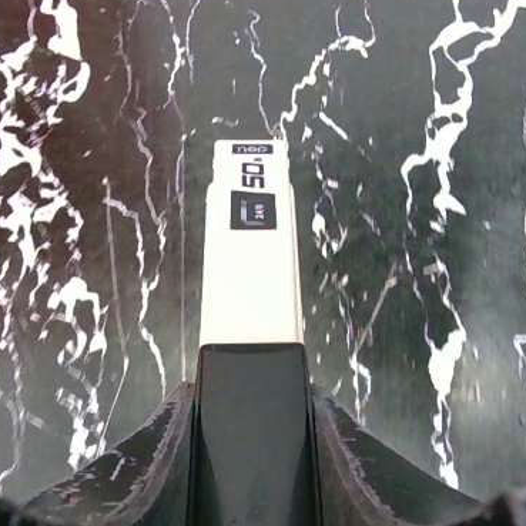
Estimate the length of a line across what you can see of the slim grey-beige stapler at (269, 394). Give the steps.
Real span ≈ 2.6 cm
Opposite edges: (196, 394), (310, 394)
Apparent span = 310 - 196 = 114 px
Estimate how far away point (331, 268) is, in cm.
25.9
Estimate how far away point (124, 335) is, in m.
0.29
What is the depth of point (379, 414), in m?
0.26
